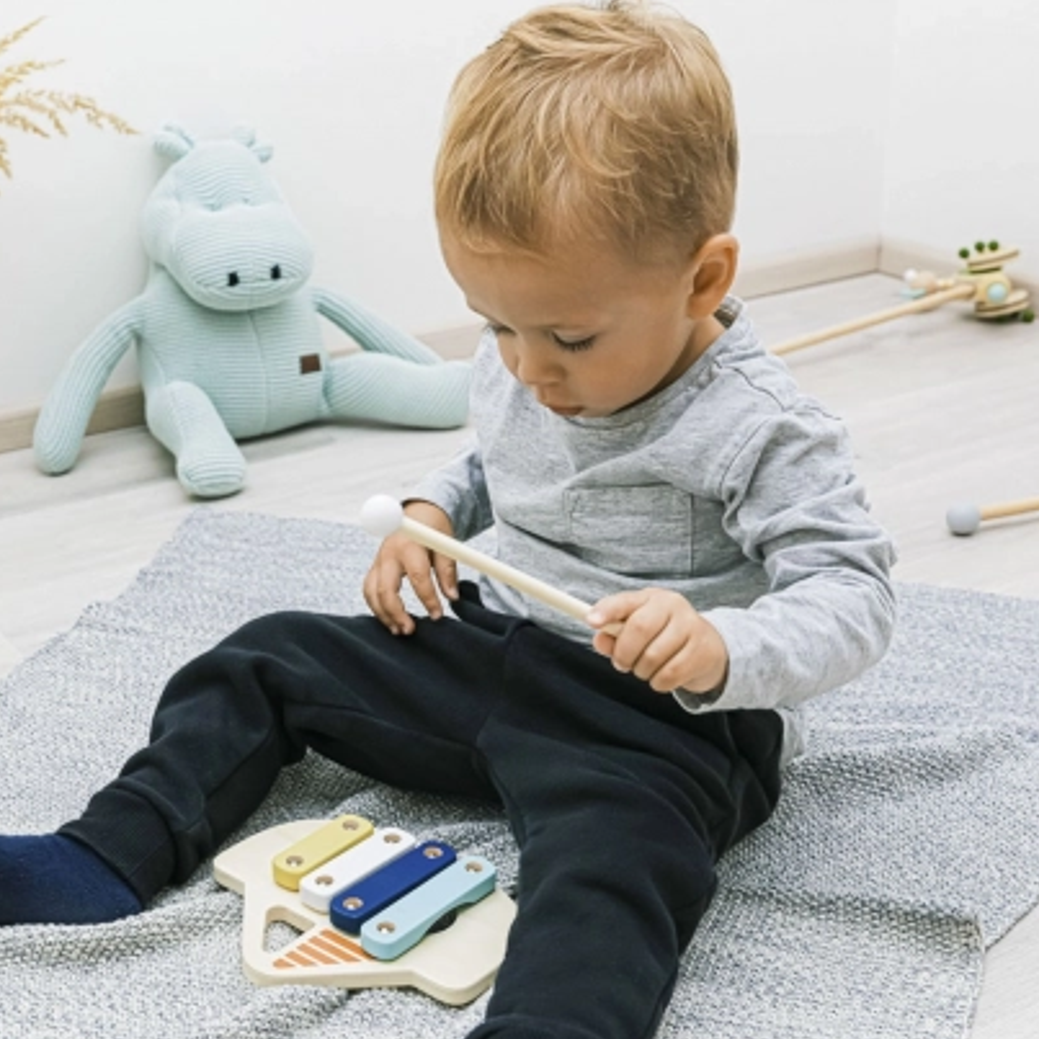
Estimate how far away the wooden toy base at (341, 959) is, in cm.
96.4
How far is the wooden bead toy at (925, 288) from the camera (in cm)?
205.1
